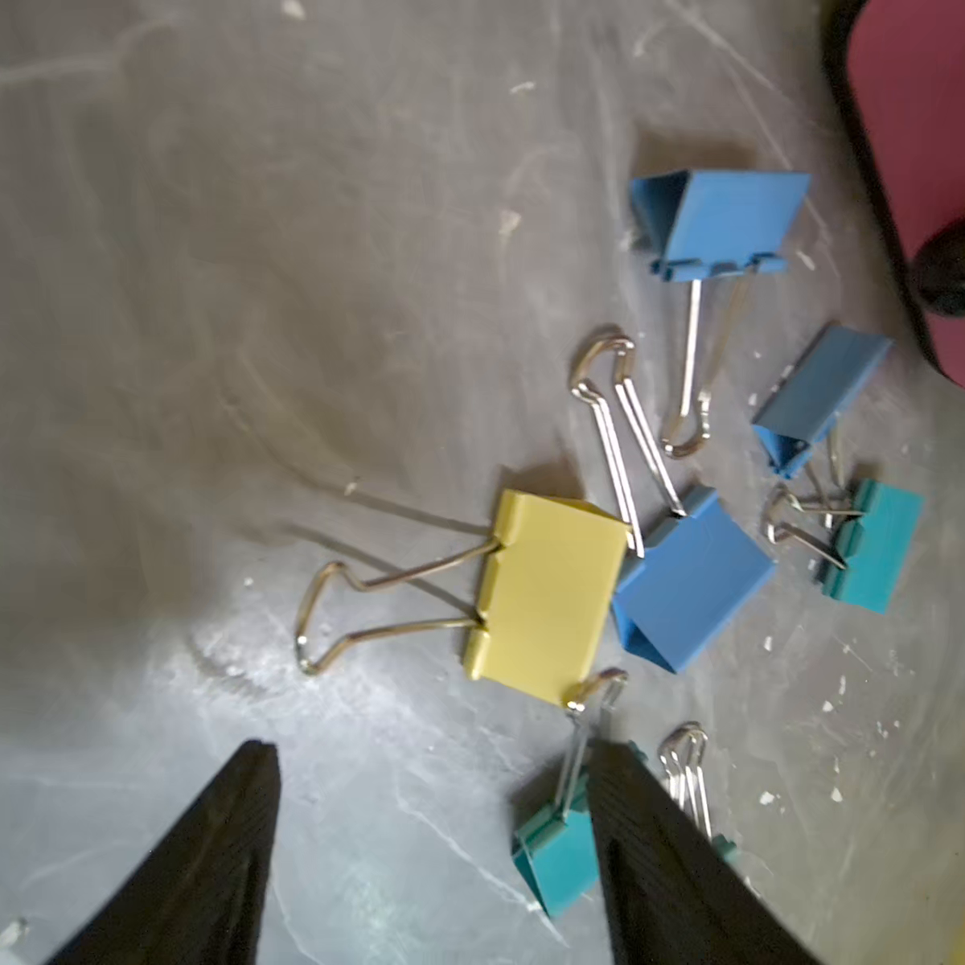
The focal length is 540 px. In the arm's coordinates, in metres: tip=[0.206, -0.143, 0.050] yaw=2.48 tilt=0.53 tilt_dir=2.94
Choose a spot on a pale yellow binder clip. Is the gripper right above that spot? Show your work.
Pale yellow binder clip: at (552, 551)
Where the gripper would land: (337, 641)
Gap right in the image: about 0.056 m
Gap up in the image: about 0.017 m
Image right, in the arm's axes = (cos(yaw), sin(yaw)) = (cos(2.48), sin(2.48)) = (-0.789, 0.614)
Image up, in the arm's axes = (-sin(yaw), cos(yaw)) = (-0.614, -0.789)
Move = gap right * image right + gap up * image up = 0.056 * (-0.789, 0.614) + 0.017 * (-0.614, -0.789) = (-0.055, 0.021) m
Target = tip + move = (0.206, -0.143) + (-0.055, 0.021) = (0.151, -0.122) m
Distance to move = sqrt((-0.055)^2 + 0.021^2) = 0.059 m
Lined up (within 0.02 m)? 0.059 >= 0.02, so no
